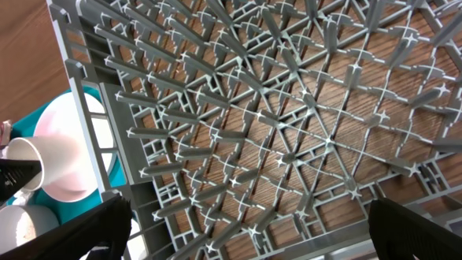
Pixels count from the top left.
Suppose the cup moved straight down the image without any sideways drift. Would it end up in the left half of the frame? yes
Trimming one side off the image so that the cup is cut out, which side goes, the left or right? left
